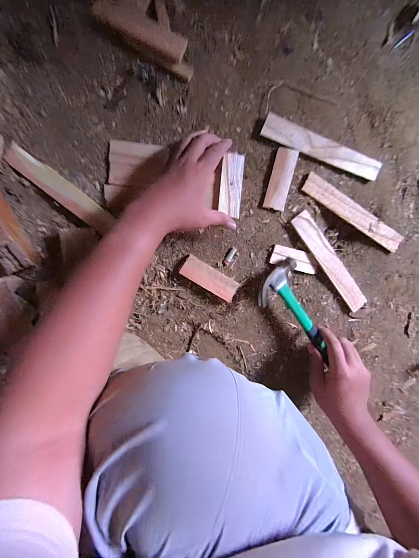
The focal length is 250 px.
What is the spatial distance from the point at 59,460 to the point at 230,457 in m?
0.148

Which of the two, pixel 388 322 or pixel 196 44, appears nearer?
pixel 196 44

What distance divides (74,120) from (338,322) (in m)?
0.573

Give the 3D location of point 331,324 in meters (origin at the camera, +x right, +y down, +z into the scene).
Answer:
(0.237, 0.089, 0.482)

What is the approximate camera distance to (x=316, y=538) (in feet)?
0.731

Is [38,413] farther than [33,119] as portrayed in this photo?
No

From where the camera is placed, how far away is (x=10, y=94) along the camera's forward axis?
365 millimetres

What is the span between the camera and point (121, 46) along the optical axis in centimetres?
37.3

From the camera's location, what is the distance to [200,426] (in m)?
0.249

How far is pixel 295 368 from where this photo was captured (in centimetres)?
48.6

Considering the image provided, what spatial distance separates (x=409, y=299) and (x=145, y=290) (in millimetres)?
514

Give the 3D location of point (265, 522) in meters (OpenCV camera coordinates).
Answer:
(0.053, 0.230, 0.234)

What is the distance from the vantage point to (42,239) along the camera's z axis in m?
0.402

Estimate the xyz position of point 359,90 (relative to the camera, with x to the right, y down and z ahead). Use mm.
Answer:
(255, -319, 421)

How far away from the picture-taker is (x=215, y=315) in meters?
0.450

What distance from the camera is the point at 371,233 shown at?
45.4cm

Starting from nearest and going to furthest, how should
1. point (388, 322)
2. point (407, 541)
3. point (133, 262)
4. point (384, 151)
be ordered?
point (133, 262) < point (407, 541) < point (384, 151) < point (388, 322)

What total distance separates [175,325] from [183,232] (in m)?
0.165

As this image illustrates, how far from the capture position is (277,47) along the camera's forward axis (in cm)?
40.3

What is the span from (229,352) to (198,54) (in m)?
0.500

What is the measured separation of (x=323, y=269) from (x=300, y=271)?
4.1cm

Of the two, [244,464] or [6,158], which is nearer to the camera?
[244,464]

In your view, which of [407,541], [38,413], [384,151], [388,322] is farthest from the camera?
[388,322]
